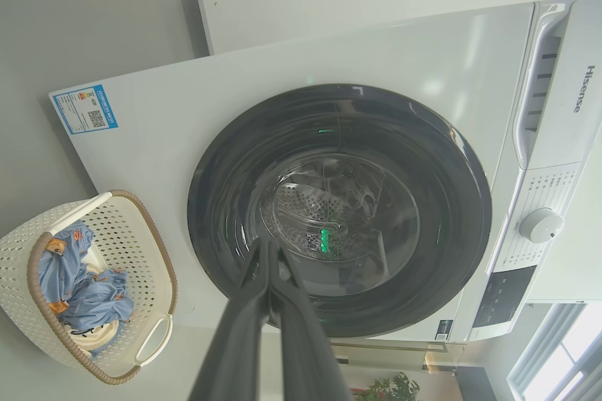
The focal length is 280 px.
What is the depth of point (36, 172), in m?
0.461
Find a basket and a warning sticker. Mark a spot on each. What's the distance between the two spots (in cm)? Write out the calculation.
Basket: at (127, 248), depth ≈ 56.2 cm
Warning sticker: at (82, 104), depth ≈ 45.2 cm
Gap in the image plane ≈ 25.7 cm
Depth gap = 56.2 − 45.2 = 11.0 cm
Straight-line distance = √(gap in the image plane² + depth gap²) = √(25.7² + 11.0²) = 28.0 cm
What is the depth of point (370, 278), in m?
0.543
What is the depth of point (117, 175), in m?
0.511
